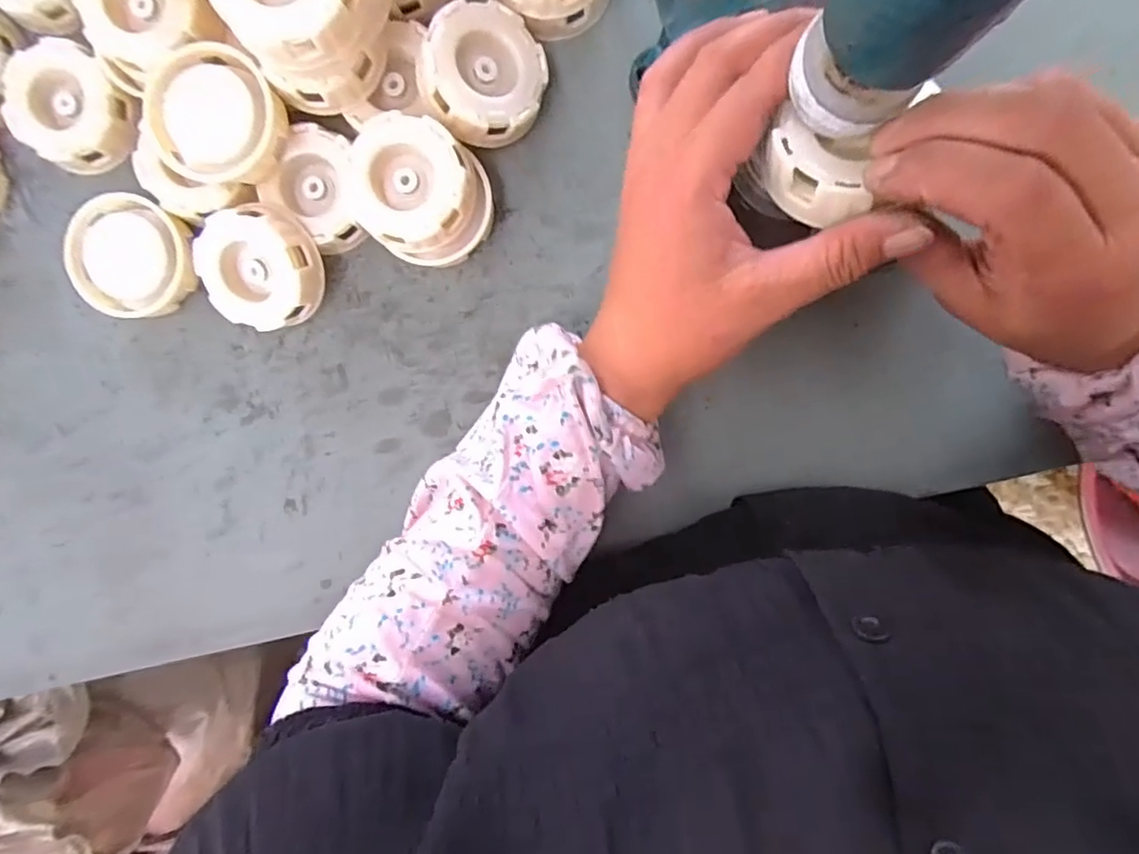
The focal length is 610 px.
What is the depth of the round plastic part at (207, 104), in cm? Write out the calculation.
Edges: (143, 115), (288, 115)
Physical size: about 7.3 cm
Size in pixels = 288 - 143 = 145 px
Depth = focal length * physical size / size in pixels = 610 * 7.3 / 145 = 30.7 cm
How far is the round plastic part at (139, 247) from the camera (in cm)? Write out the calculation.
Edges: (63, 255), (192, 255)
Physical size: about 7.0 cm
Size in pixels = 192 - 63 = 129 px
Depth = focal length * physical size / size in pixels = 610 * 7.0 / 129 = 33.1 cm
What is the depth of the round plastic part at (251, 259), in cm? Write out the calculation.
Edges: (193, 267), (324, 267)
Physical size: about 6.9 cm
Size in pixels = 324 - 193 = 131 px
Depth = focal length * physical size / size in pixels = 610 * 6.9 / 131 = 32.1 cm
